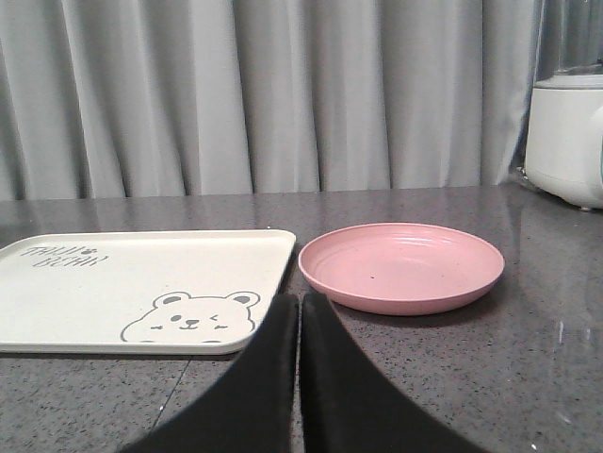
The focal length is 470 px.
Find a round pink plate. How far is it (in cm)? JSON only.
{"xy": [375, 268], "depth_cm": 49.6}
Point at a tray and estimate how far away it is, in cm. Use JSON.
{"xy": [154, 292], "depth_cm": 47.9}
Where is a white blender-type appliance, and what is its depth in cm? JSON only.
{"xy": [563, 148], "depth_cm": 64.7}
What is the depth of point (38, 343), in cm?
38.5
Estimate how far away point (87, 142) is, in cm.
88.3
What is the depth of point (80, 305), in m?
0.46
